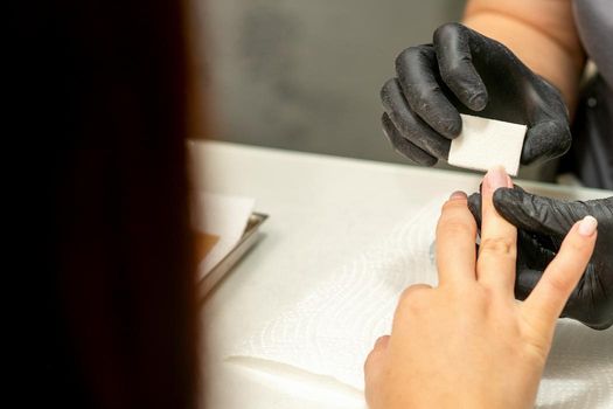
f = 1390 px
The camera is separated from the white nail buffer block by 0.86 m.
The width of the white nail buffer block is 0.03 m.
